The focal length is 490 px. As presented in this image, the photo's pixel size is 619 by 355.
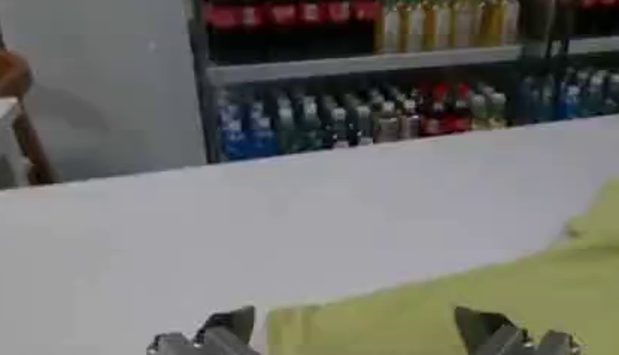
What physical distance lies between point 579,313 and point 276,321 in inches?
8.52

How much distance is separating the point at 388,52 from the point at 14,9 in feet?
3.97

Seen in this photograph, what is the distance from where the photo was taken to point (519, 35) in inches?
55.62

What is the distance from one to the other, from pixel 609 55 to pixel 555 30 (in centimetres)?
52.5

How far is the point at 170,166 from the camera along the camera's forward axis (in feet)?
6.33

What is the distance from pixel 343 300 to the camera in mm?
365

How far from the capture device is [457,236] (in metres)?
0.44

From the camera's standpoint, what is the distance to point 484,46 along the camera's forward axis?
1405 millimetres

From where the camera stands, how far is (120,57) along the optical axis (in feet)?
5.68

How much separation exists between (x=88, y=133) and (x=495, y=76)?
4.701ft

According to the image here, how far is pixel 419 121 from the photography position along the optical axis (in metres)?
1.45

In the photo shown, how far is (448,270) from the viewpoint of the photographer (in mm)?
395

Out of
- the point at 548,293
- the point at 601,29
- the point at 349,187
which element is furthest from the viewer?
the point at 601,29

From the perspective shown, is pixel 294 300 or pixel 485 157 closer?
pixel 294 300

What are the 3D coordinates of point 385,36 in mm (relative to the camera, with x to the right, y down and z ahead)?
(205, -376, 1326)

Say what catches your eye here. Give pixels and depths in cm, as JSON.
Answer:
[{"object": "shirt", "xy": [564, 318], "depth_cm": 33.9}]

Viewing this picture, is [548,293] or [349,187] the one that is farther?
[349,187]

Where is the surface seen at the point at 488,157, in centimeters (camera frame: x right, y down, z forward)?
(21.6, -2.4, 58.5)
